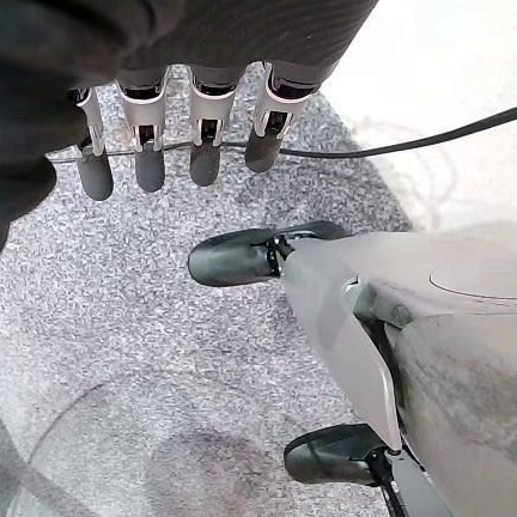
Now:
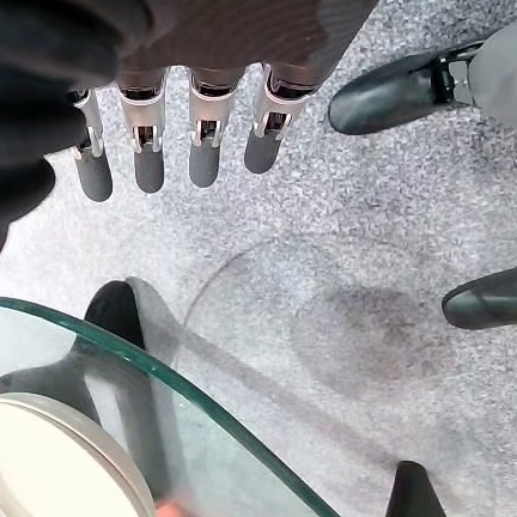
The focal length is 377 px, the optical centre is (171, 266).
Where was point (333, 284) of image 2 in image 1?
[189, 425]
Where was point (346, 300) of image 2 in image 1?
[200, 444]
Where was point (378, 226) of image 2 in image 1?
[229, 371]
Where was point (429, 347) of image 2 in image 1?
[273, 498]
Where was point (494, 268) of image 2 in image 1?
[325, 423]
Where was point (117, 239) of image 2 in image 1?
out of view
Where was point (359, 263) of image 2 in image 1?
[213, 406]
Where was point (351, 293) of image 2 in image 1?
[205, 437]
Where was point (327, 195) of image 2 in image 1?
[185, 335]
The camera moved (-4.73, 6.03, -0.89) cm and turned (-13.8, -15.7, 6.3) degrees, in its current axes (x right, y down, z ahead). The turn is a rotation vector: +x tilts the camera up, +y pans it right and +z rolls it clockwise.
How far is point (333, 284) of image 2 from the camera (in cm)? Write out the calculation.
Match in image 1: (189, 425)
Lens distortion: small
With the camera's turn undone = (189, 425) rotated by (13.8, 15.7, -6.3) degrees = (305, 323)
Shift in y = 323 - 284 = 39 px
Pixels from centre = 323 - 266 = 57 px
Depth = (focal length * move down - pixels from centre * move ahead) / shift = (377 * 6.03 - 57 * (-0.89)) / 39 = (2273.31 - (-50.73)) / 39 = 2324.04 / 39 = 59.6 cm
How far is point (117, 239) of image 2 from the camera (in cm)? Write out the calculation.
Match in image 1: out of view, so can't triangulate
Depth: about 73.6 cm
